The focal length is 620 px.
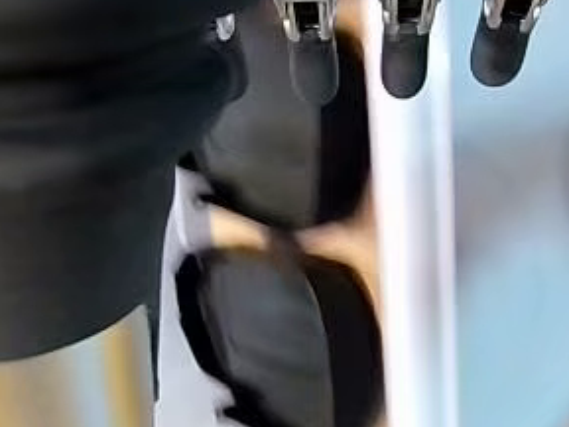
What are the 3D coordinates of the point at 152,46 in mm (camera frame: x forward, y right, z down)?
(56, -11, -15)

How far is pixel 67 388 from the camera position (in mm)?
69

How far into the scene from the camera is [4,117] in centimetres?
5.3

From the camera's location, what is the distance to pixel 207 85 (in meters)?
0.06

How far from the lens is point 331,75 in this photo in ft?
0.57

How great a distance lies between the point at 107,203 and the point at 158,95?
0.01m

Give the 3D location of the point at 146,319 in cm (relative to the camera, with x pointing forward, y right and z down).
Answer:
(7.3, -1.5, 1.2)

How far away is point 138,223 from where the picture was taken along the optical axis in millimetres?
64

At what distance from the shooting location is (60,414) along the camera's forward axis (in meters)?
0.07

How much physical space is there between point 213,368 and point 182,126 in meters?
0.46

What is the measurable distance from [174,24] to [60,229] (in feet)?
0.07

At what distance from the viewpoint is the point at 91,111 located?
5.5 cm

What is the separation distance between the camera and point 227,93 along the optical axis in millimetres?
66

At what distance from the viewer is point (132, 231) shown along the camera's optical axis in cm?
6.4

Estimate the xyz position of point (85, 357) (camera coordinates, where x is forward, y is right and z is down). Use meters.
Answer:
(0.068, -0.020, 0.015)
